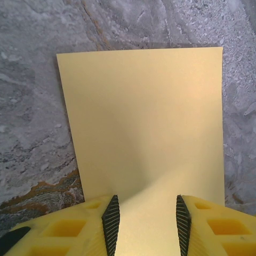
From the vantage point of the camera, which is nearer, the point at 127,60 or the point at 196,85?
the point at 127,60

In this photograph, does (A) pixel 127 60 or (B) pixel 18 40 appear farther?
(A) pixel 127 60

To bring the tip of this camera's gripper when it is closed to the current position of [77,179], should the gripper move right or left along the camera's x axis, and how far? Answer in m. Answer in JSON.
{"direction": "left", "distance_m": 0.028}

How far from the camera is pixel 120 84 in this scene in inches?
3.51

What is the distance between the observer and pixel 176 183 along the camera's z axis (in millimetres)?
115

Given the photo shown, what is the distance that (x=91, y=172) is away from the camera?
0.087m

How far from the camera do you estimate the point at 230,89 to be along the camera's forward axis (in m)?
0.132

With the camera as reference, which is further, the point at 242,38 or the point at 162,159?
the point at 242,38

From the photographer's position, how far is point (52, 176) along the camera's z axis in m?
0.080

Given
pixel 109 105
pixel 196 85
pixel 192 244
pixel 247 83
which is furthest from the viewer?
pixel 247 83

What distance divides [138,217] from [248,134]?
10.6 cm

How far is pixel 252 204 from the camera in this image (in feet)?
0.557

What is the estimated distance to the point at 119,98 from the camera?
90 millimetres

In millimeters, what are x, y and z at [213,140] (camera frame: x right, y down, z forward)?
(54, 8, 129)

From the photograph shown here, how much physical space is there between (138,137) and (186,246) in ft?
0.157

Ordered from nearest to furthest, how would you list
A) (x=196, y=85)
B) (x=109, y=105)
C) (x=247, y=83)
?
(x=109, y=105) → (x=196, y=85) → (x=247, y=83)

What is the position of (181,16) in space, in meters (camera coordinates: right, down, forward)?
(0.027, -0.056, 0.103)

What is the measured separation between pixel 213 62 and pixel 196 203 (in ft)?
0.273

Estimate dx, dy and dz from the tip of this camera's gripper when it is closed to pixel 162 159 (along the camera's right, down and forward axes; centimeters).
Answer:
(0.9, -1.9, 1.5)

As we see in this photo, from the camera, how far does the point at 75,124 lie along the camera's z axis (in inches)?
3.20

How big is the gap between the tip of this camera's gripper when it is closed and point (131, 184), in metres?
0.013

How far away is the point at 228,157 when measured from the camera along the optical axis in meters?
0.140

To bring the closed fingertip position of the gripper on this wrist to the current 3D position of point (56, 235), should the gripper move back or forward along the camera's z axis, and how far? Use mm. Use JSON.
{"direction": "back", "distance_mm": 26}

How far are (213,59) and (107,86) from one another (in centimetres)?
7.1

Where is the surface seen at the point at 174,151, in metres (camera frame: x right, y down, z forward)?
(0.025, 0.013, 0.111)

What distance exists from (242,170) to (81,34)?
0.146 meters
